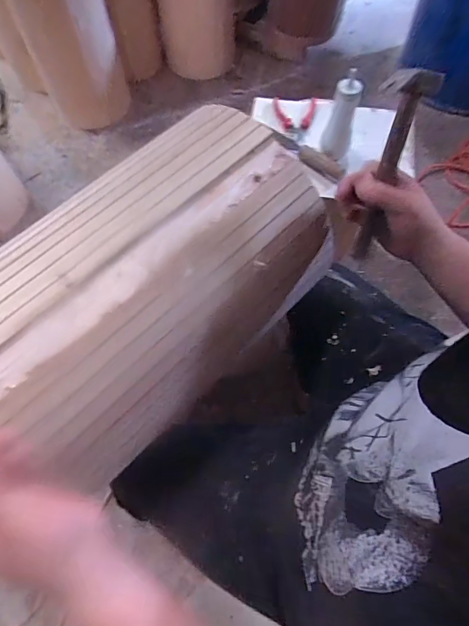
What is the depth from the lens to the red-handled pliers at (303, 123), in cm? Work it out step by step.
Opposite edges: (272, 106), (316, 106)
True size parallel to the image plane ≈ 10.5 cm
Size in pixels = 316 − 272 = 44 px
Focal length ≈ 400 px
Distance from the camera = focal length × true size / size in pixels = 400 × 10.5 / 44 = 95.5 cm
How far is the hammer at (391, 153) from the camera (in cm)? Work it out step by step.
Opposite edges: (435, 71), (353, 258)
True size parallel to the image plane ≈ 22.6 cm
Size in pixels = √((435 − 353)² + (258 − 71)²) = 204 px
Distance from the camera = focal length × true size / size in pixels = 400 × 22.6 / 204 = 44.3 cm
